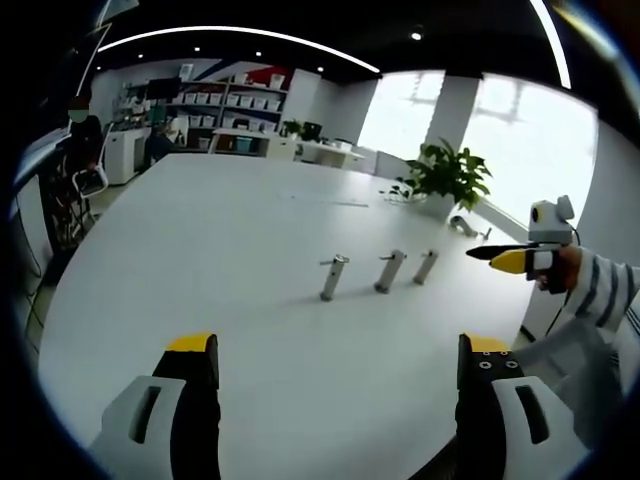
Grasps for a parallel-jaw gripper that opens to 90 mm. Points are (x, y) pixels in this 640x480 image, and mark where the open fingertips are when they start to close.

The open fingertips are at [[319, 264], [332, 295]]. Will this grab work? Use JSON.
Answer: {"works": true}

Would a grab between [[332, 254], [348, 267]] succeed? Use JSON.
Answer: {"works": false, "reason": "misses"}

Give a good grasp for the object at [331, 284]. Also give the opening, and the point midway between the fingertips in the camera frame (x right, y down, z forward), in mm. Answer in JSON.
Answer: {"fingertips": [[326, 270], [343, 286]], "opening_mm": 31, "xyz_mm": [0, 40, 253]}

